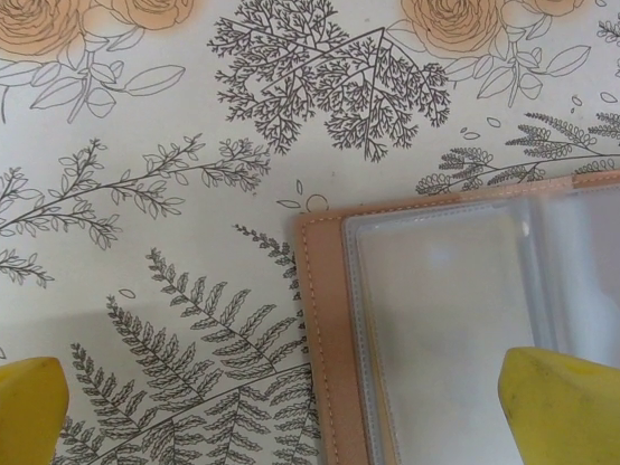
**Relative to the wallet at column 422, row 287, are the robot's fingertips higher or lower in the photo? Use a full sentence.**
The robot's fingertips are lower in the photo.

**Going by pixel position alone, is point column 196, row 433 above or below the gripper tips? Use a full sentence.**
Point column 196, row 433 appears below the gripper tips in the photo.

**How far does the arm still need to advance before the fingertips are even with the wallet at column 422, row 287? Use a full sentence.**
Counting only the direction the gripper points, the wallet at column 422, row 287 is ahead of the jaw tips by 1.9 in.

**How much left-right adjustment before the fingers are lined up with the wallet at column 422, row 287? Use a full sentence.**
Taken left-right from the claw, the wallet at column 422, row 287 is located 1.8 in to the right.

